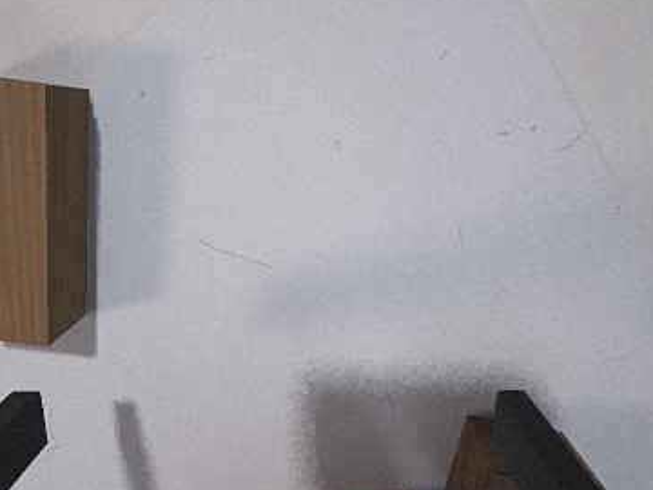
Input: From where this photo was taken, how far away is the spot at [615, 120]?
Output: Around 15.0 centimeters.
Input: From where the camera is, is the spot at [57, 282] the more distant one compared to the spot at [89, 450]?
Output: no
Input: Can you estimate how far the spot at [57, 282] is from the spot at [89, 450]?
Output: Somewhere around 6.4 centimeters.
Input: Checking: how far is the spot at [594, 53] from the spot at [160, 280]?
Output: Approximately 13.0 centimeters.
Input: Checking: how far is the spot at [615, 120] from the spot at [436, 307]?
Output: ~6.8 centimeters
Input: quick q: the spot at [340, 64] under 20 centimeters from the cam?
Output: yes
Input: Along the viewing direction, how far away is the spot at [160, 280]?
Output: The camera is 15.8 centimeters from the spot at [160, 280].
